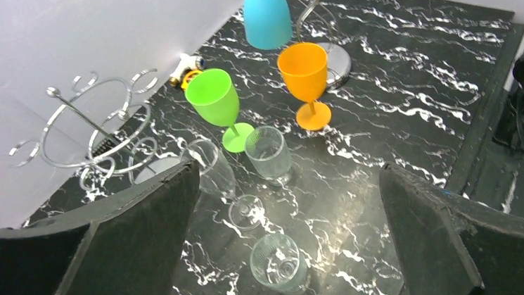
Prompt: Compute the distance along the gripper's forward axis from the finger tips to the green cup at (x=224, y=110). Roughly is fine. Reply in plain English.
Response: In the pointing direction, the distance still to close between the jaws and the green cup at (x=224, y=110) is 285 millimeters.

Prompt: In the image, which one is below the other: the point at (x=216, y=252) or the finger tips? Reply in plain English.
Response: The point at (x=216, y=252) appears below the finger tips in the image.

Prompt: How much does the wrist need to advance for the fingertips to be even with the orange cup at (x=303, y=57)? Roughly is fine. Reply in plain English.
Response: Counting only the direction the gripper points, the orange cup at (x=303, y=57) is ahead of the jaw tips by 372 millimeters.

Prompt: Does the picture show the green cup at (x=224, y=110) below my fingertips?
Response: No.

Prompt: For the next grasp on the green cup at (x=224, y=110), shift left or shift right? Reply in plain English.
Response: To center on the green cup at (x=224, y=110), the arm must translate left.

